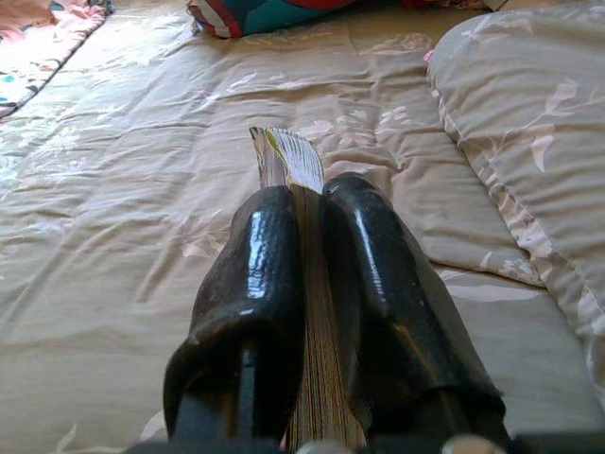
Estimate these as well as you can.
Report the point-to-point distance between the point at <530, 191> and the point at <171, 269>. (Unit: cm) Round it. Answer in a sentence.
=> The distance is about 37 cm.
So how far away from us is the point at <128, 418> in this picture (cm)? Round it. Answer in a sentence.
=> The point at <128, 418> sits about 30 cm away.
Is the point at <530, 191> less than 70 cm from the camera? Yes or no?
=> yes
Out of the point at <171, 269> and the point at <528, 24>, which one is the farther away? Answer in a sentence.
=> The point at <528, 24> is further away.
